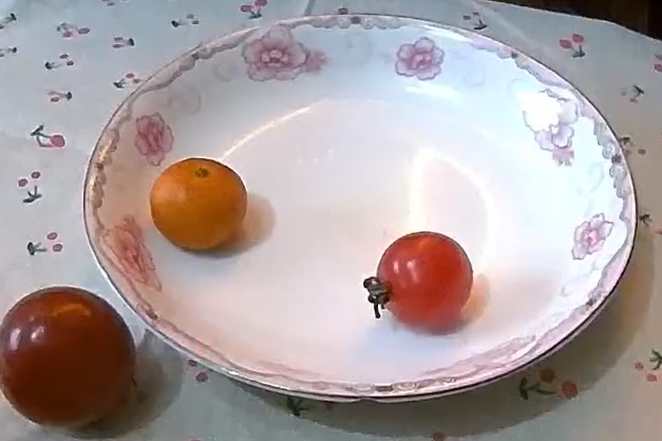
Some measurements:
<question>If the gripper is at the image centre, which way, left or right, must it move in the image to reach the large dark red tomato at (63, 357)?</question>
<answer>left</answer>
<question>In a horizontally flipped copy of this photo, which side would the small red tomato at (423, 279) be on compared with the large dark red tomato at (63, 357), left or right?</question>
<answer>left</answer>
